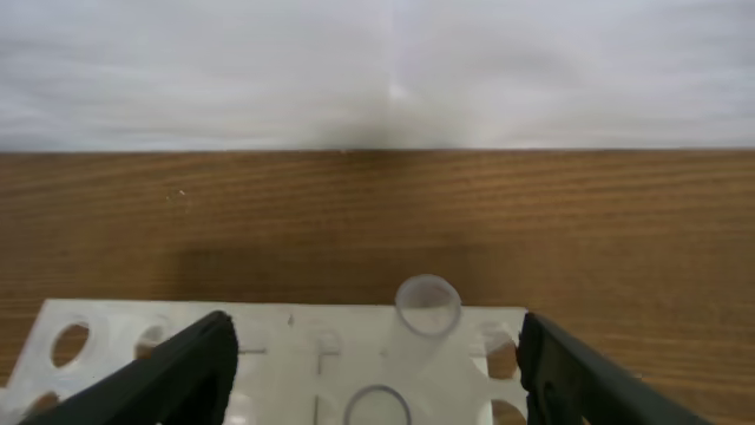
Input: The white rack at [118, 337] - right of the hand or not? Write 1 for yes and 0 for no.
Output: 0
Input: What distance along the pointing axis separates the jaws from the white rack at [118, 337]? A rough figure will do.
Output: ~25 mm
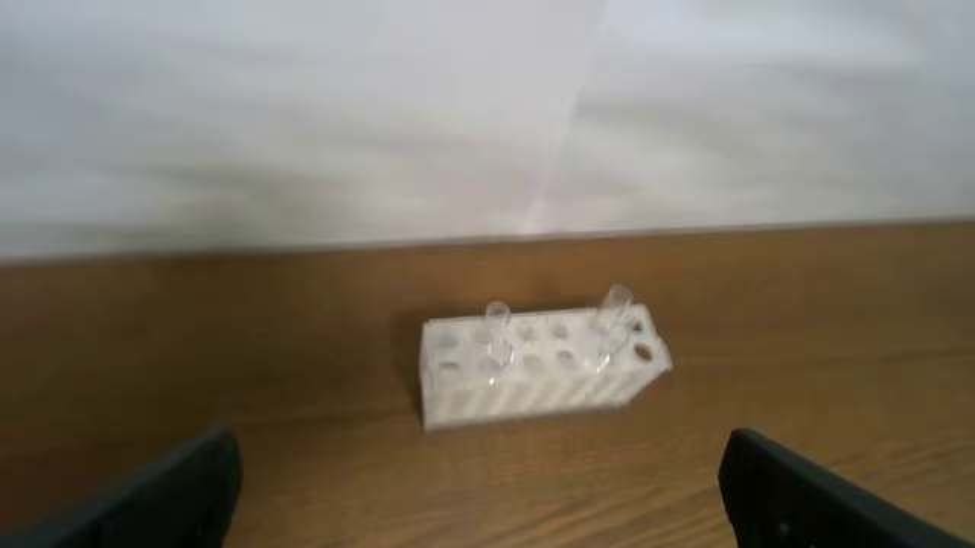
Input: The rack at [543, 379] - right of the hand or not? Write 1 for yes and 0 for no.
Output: 1
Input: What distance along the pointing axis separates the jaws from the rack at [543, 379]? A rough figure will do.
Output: ~223 mm
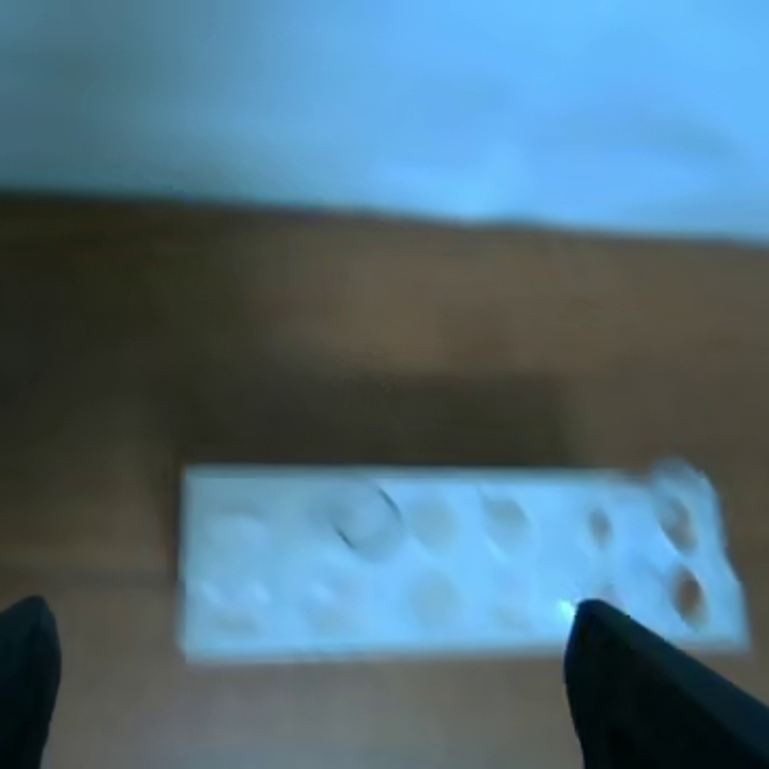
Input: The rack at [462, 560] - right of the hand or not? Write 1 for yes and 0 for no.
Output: 1
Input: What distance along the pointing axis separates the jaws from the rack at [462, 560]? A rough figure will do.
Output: ~101 mm
